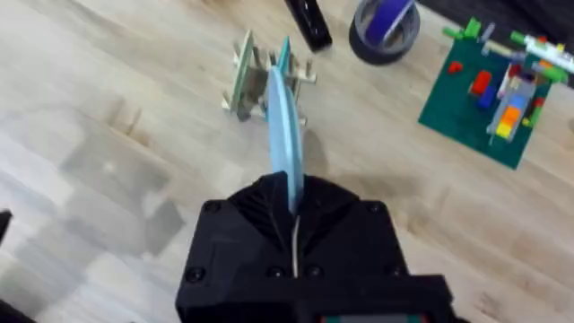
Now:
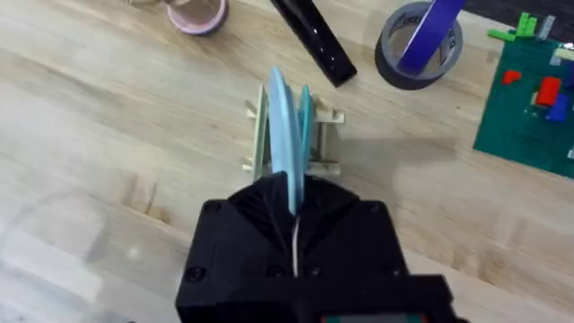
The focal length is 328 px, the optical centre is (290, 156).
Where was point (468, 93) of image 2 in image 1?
[420, 76]
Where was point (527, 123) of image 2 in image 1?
[463, 107]
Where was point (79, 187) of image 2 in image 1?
[67, 102]
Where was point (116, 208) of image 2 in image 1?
[99, 126]
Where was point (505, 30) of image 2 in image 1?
[456, 30]
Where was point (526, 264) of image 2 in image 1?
[445, 222]
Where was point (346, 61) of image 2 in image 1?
[325, 32]
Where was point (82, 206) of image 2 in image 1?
[67, 119]
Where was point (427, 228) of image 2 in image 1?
[370, 181]
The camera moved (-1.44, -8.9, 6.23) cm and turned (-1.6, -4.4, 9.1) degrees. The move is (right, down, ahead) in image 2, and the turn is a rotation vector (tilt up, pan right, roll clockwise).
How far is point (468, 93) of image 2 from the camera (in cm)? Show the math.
Match in image 1: (420, 76)
Lens distortion: small
Without the rotation = (420, 76) rotated by (1.6, 4.4, -9.1) degrees = (435, 41)
Parallax in y = 41 - 93 = -52 px
Pixels from centre = 41 - 156 = -115 px
Depth = (focal length · move down - pixels from centre · move ahead) / parallax = (328 · (-8.9) - (-115) · 6.23) / (-52) = (-2919.2 - (-716.45)) / (-52) = -2202.75 / (-52) = 42.4 cm
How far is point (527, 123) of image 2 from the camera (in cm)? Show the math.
Match in image 1: (463, 107)
Lens distortion: small
Without the rotation = (463, 107) rotated by (1.6, 4.4, -9.1) degrees = (486, 65)
Parallax in y = 65 - 123 = -58 px
Pixels from centre = 65 - 156 = -91 px
Depth = (focal length · move down - pixels from centre · move ahead) / parallax = (328 · (-8.9) - (-91) · 6.23) / (-58) = (-2919.2 - (-566.93)) / (-58) = -2352.27 / (-58) = 40.6 cm
